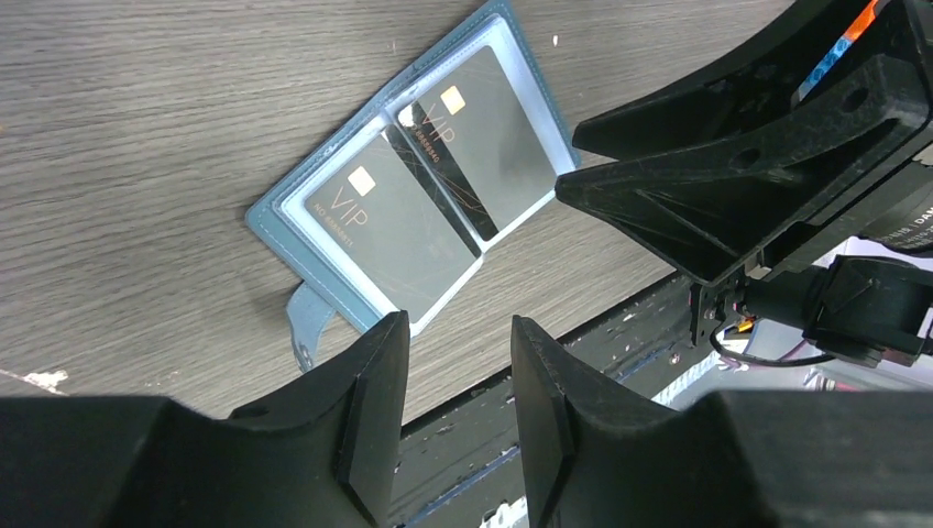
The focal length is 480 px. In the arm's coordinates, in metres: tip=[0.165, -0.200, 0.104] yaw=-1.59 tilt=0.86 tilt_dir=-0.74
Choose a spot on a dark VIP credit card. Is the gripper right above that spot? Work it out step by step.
Dark VIP credit card: pixel (464, 121)
Spot straight below the gripper: (346, 266)
Gap right in the picture ~ 0.062 m
Gap up in the picture ~ 0.063 m
Picture right, in the arm's axes = (cos(yaw), sin(yaw)) = (cos(-1.59), sin(-1.59)) = (-0.019, -1.000)
Picture up, in the arm's axes = (-sin(yaw), cos(yaw)) = (1.000, -0.019)
Move = gap right * picture right + gap up * picture up = 0.062 * (-0.019, -1.000) + 0.063 * (1.000, -0.019) = (0.062, -0.063) m
New position = tip + move = (0.165, -0.200) + (0.062, -0.063) = (0.227, -0.263) m
Length of the move = sqrt(0.062**2 + (-0.063)**2) = 0.088 m
Lined up (within 0.02 m)? 0.088 >= 0.02, so no
